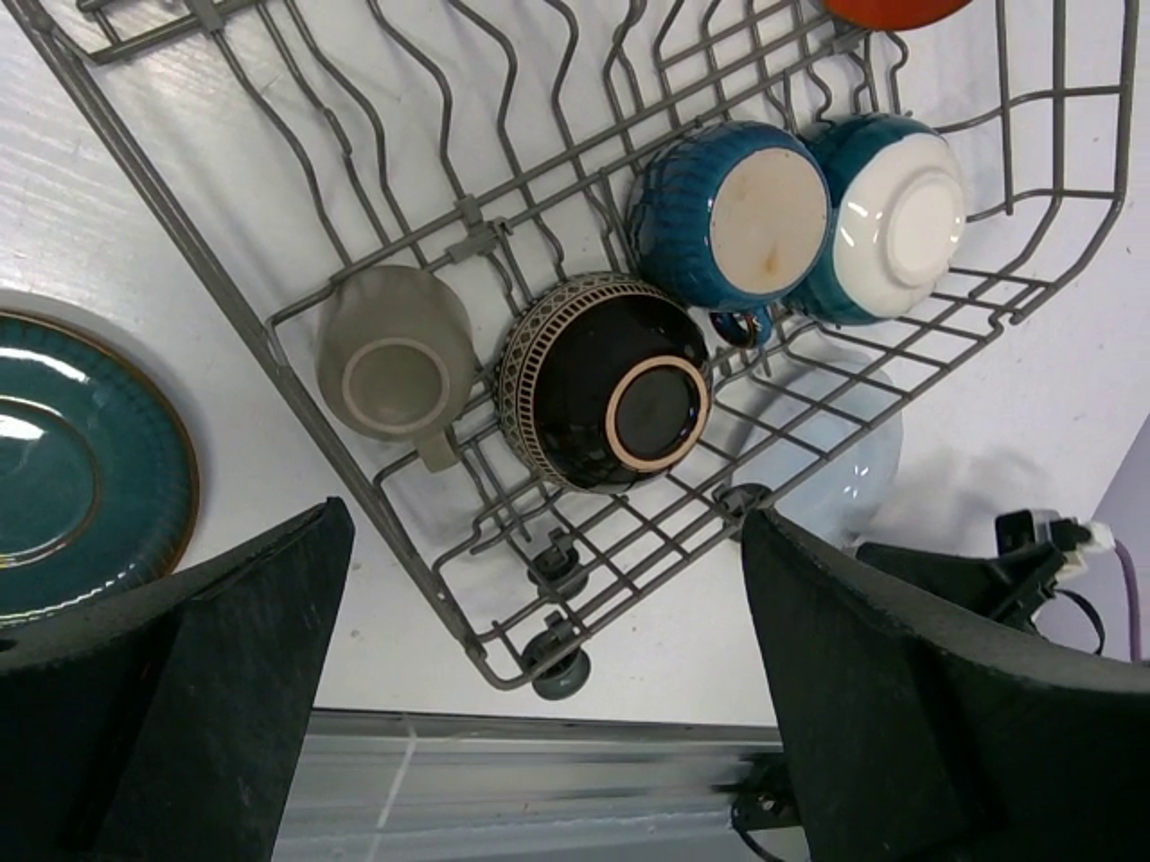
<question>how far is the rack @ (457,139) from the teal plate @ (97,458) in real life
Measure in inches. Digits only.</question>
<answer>7.8</answer>
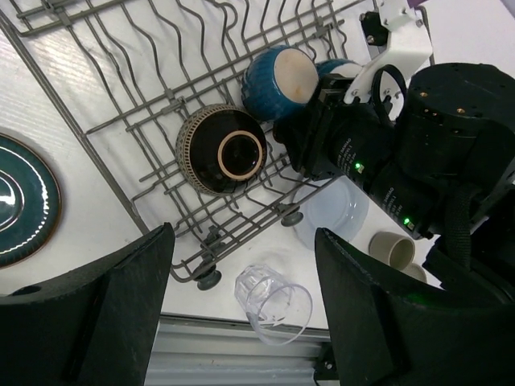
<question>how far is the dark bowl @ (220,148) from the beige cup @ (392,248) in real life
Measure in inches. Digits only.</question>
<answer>13.8</answer>
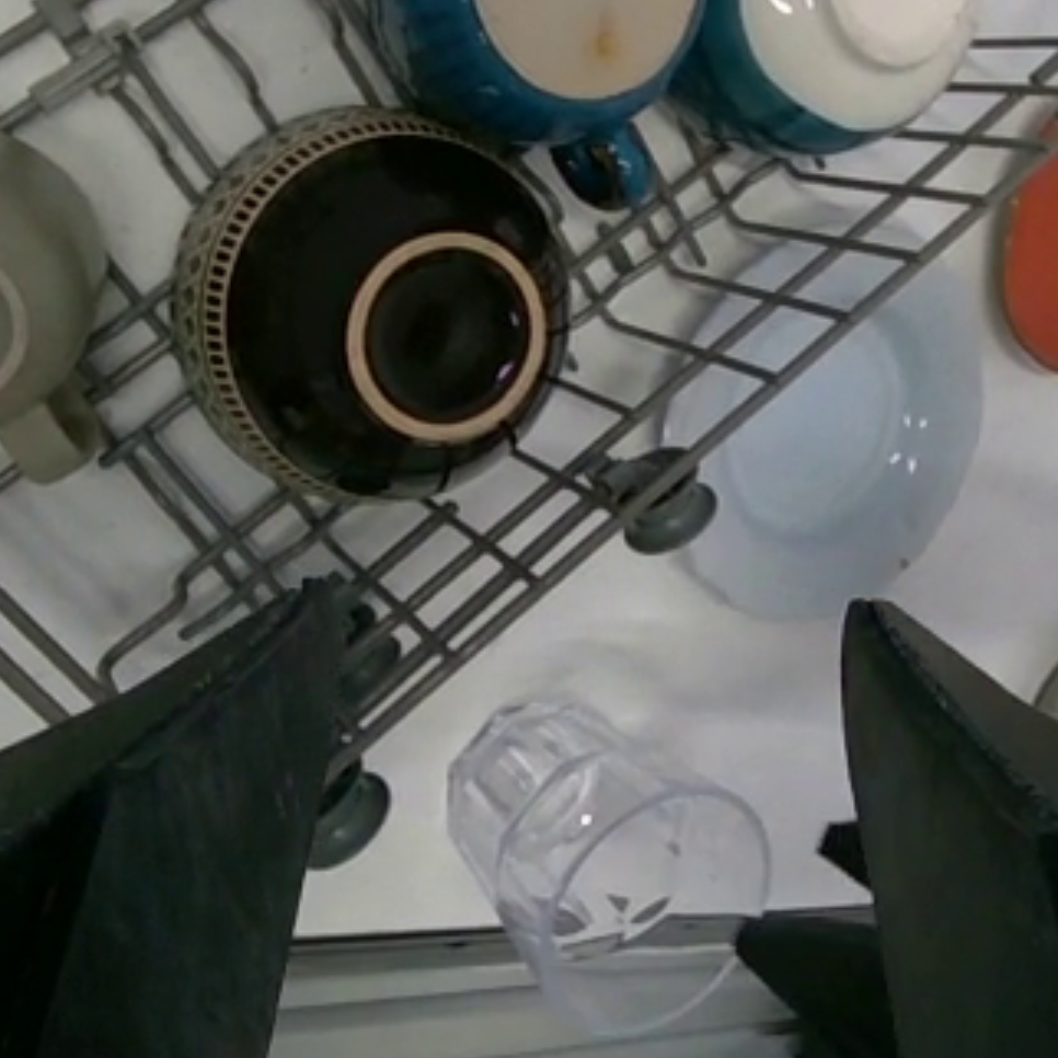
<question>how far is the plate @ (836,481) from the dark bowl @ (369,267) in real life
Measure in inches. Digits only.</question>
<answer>9.5</answer>
